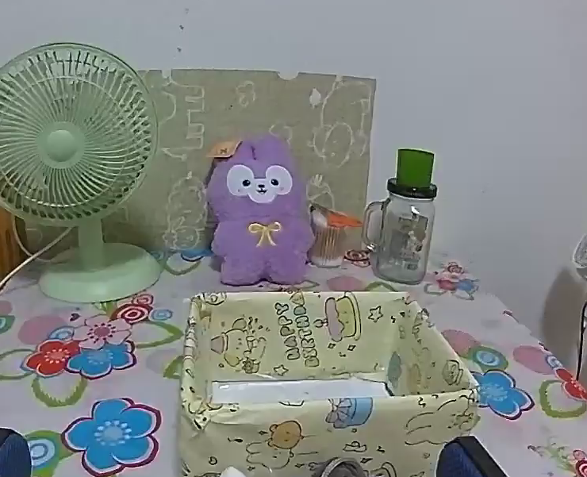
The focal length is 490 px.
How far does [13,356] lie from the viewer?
44.9 centimetres

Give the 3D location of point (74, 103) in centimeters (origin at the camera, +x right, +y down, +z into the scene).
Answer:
(-22.7, -14.9, 46.9)

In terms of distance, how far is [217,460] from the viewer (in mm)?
274

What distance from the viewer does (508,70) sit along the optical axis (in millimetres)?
768

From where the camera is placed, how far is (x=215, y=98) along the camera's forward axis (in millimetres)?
712

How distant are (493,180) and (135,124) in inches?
24.55

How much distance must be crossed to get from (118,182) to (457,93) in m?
0.563

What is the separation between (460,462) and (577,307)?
1.055m

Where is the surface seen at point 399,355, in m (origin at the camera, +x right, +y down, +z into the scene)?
(0.096, 0.102, 0.421)

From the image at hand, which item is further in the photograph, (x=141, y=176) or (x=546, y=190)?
(x=546, y=190)

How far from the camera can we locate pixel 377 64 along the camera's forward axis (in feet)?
2.409

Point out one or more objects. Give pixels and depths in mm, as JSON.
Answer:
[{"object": "yellow box", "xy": [327, 429], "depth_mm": 280}]

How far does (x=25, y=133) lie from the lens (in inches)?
18.13

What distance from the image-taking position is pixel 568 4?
2.426 ft

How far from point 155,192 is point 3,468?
2.254ft

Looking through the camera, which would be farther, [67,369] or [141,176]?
[141,176]

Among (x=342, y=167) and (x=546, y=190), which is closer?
(x=342, y=167)

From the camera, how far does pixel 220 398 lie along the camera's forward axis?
410 millimetres
